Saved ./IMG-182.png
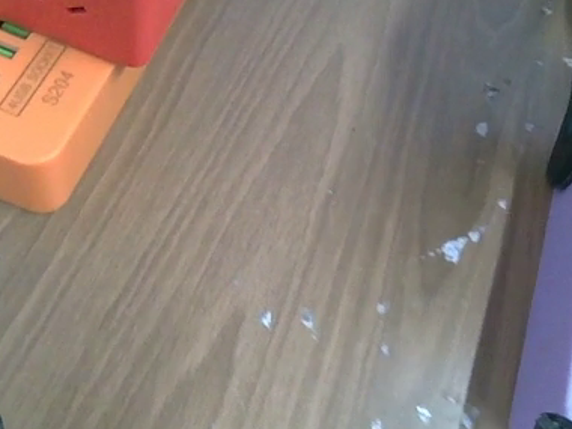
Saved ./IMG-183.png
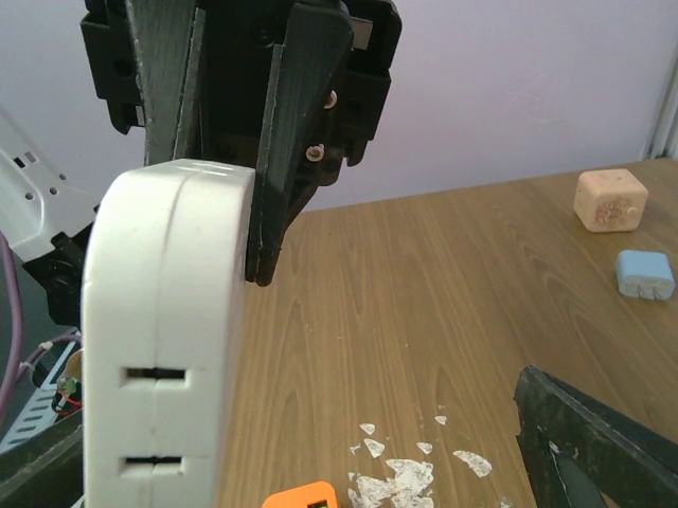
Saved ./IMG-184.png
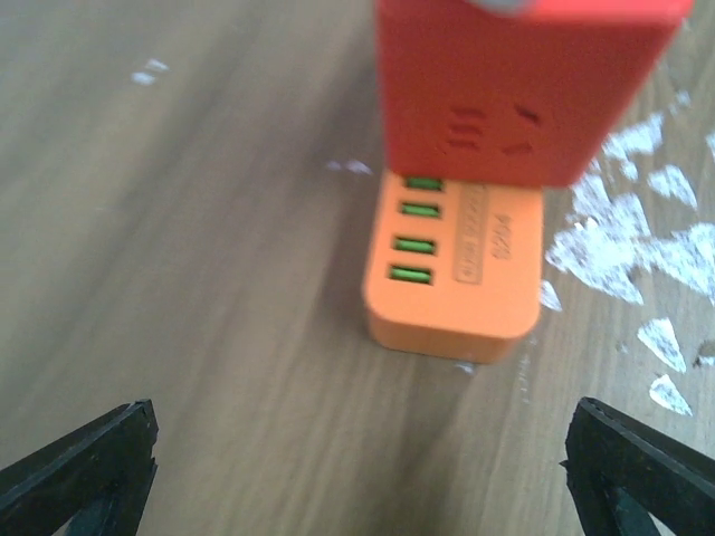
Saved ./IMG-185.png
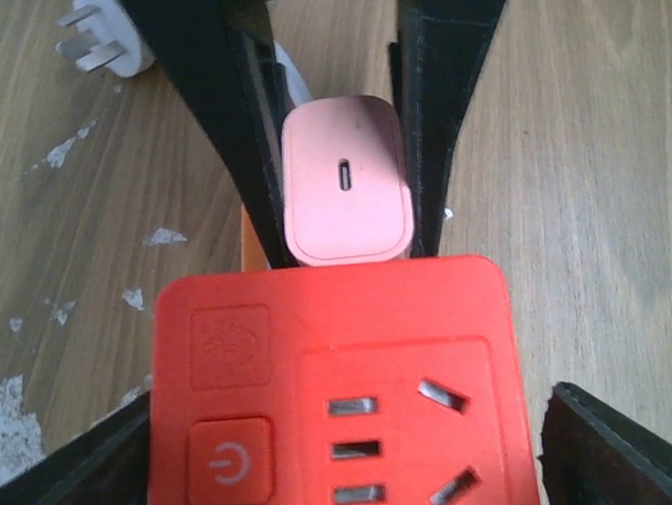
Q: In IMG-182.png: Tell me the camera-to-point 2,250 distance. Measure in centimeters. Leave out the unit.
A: 19.1
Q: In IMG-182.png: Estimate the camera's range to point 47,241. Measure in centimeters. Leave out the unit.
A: 19.6
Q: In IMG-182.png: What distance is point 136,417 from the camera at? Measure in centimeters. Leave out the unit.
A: 17.6
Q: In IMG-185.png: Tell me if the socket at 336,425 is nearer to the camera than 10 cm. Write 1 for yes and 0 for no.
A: 1
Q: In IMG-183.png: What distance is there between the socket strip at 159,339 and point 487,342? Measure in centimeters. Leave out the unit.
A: 37.8
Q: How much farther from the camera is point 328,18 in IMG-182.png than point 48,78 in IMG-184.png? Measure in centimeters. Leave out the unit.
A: 6.0
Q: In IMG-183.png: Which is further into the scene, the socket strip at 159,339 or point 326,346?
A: point 326,346
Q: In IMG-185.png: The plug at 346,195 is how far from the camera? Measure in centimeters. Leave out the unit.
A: 10.8
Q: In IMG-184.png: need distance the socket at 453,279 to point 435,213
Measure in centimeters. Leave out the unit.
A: 2.2
